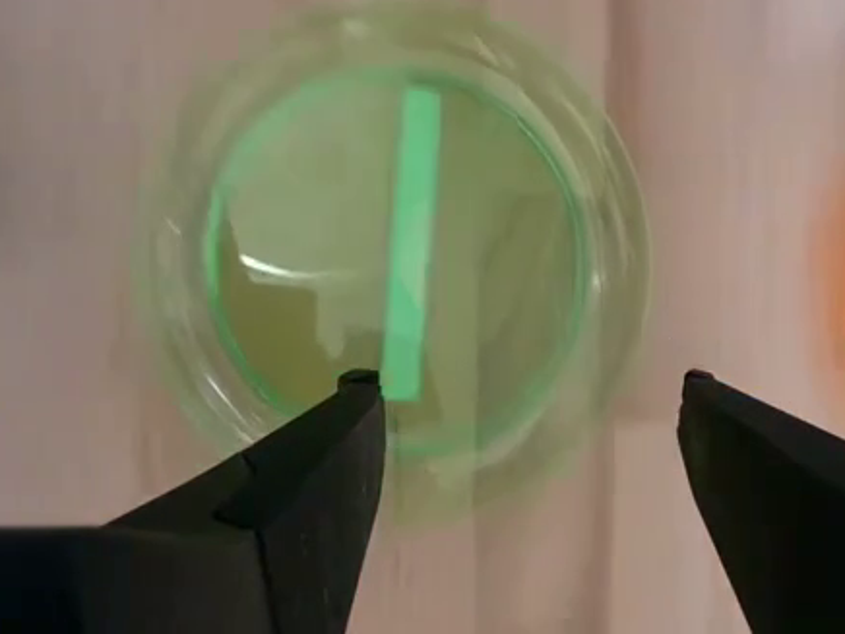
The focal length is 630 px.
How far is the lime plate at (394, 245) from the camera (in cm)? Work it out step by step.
Physical size: about 16.3 cm
Edges: (162, 173), (642, 319)
Size in pixels = sqrt((642 - 162)^2 + (319 - 173)^2) = 502 px
Depth = focal length * physical size / size in pixels = 630 * 16.3 / 502 = 20.5 cm
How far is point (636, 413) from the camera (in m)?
0.226
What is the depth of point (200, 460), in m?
0.177
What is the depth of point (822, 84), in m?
0.264
